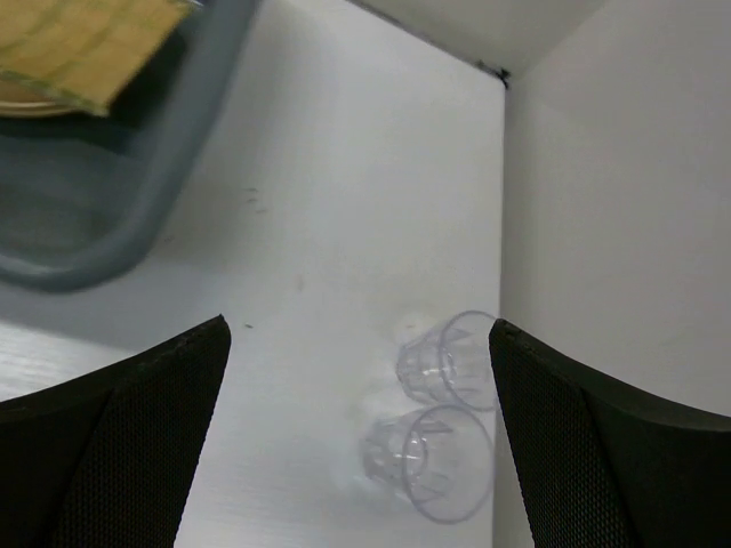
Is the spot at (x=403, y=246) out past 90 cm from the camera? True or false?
False.
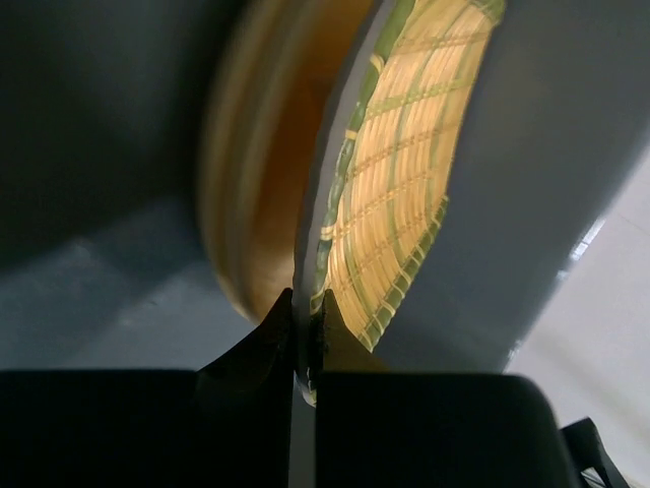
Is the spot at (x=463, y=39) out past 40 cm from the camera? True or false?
False.
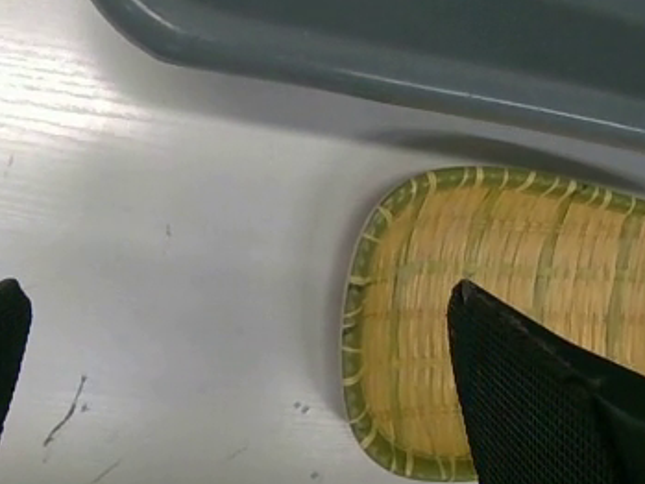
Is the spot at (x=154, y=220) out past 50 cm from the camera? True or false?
False.
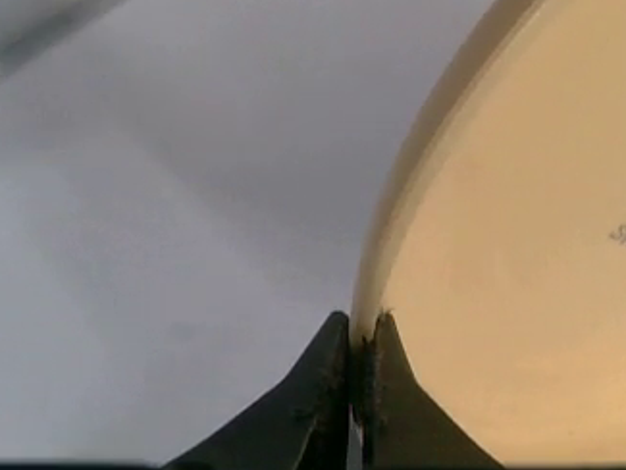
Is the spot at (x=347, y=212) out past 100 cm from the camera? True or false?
False.
